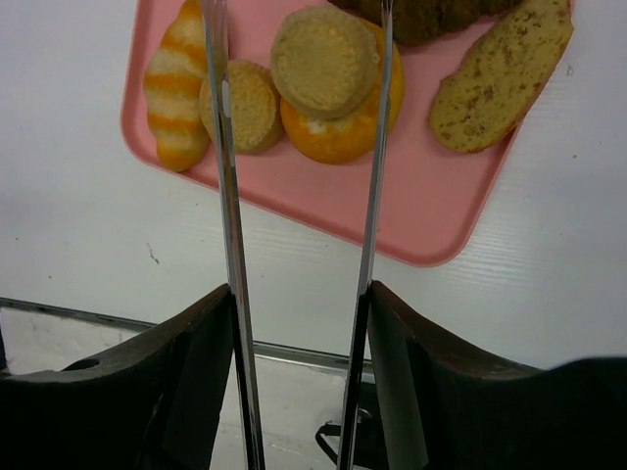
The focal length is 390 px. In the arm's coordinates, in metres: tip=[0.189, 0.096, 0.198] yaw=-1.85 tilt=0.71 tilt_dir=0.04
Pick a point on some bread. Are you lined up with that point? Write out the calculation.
Bread: pixel (482, 102)
Spot straight below the gripper: (365, 219)
Gap right in the image ≈ 0.078 m
Gap up in the image ≈ 0.082 m
Image right, in the arm's axes = (cos(yaw), sin(yaw)) = (cos(-1.85), sin(-1.85)) = (-0.276, -0.961)
Image up, in the arm's axes = (-sin(yaw), cos(yaw)) = (0.961, -0.276)
Move = gap right × image right + gap up × image up = 0.078 × (-0.276, -0.961) + 0.082 × (0.961, -0.276) = (0.057, -0.098) m
New position = tip + move = (0.189, 0.096) + (0.057, -0.098) = (0.246, -0.002) m
Distance to move = √(0.057² + (-0.098)²) = 0.113 m
Lined up (within 0.02 m)? 0.113 ≥ 0.02, so no
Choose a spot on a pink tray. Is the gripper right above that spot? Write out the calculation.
Pink tray: pixel (436, 190)
Spot straight below the gripper: (365, 219)
Gap right in the image ≈ 0.053 m
Gap up in the image ≈ 0.022 m
Image right, in the arm's axes = (cos(yaw), sin(yaw)) = (cos(-1.85), sin(-1.85)) = (-0.276, -0.961)
Image up, in the arm's axes = (-sin(yaw), cos(yaw)) = (0.961, -0.276)
Move = gap right × image right + gap up × image up = 0.053 × (-0.276, -0.961) + 0.022 × (0.961, -0.276) = (0.007, -0.057) m
New position = tip + move = (0.189, 0.096) + (0.007, -0.057) = (0.196, 0.039) m
Distance to move = √(0.007² + (-0.057)²) = 0.057 m
Lined up (within 0.02 m)? 0.057 ≥ 0.02, so no
